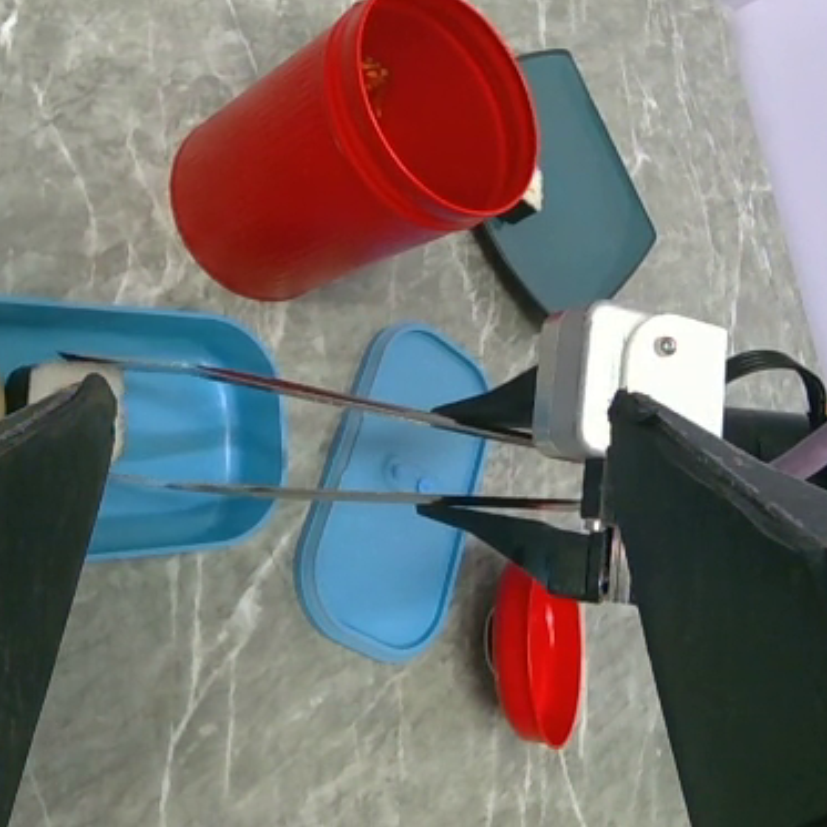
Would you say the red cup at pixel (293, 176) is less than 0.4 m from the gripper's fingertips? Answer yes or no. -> Yes
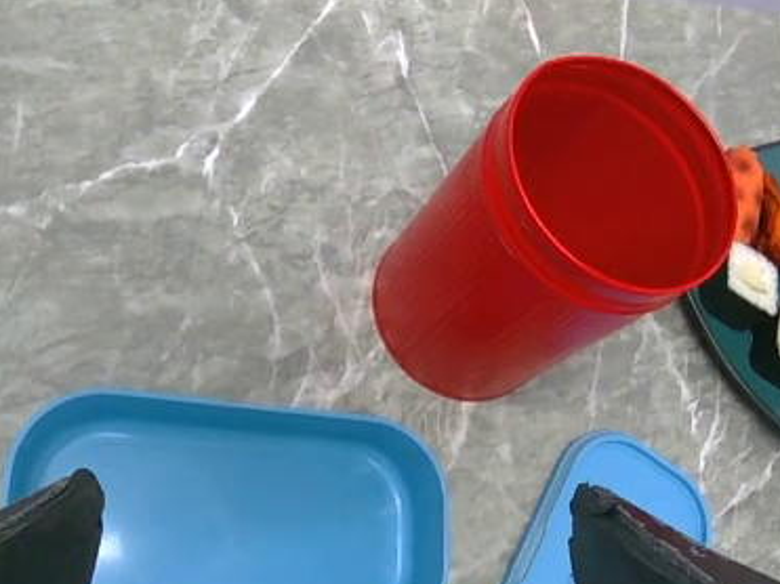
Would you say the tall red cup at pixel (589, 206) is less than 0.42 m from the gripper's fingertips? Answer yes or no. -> Yes
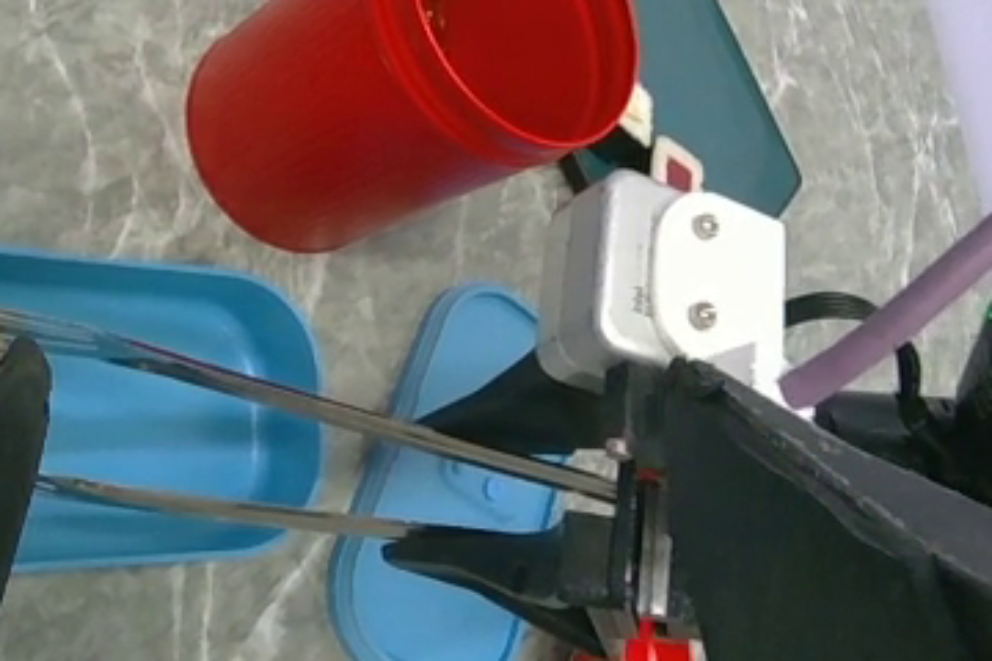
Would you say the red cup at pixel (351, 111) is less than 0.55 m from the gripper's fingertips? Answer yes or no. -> Yes
